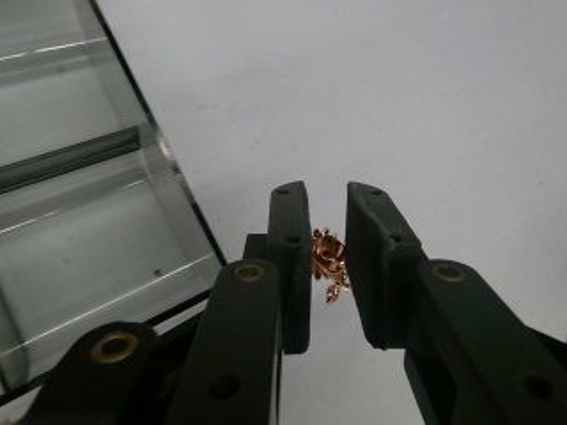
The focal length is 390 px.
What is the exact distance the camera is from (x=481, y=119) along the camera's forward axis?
0.21m

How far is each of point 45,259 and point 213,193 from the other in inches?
2.41

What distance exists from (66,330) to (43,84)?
0.09m

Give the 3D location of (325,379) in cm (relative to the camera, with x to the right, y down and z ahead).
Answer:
(1.6, 6.5, 14.7)

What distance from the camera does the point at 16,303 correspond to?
126mm

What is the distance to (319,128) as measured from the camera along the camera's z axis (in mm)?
177

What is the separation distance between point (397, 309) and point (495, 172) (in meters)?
0.16

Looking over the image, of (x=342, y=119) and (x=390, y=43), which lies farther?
(x=390, y=43)

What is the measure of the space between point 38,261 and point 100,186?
3.2 centimetres

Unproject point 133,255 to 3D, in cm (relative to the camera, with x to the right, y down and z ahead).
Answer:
(-5.4, 1.6, 14.1)

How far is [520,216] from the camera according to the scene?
0.20 m

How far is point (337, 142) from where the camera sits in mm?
178

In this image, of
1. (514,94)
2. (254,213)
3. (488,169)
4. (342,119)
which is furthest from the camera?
(514,94)

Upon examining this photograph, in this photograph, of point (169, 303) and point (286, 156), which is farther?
point (286, 156)

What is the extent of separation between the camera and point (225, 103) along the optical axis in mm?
165

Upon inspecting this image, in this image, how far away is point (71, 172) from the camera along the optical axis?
0.14m

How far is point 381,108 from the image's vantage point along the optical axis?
19.2cm
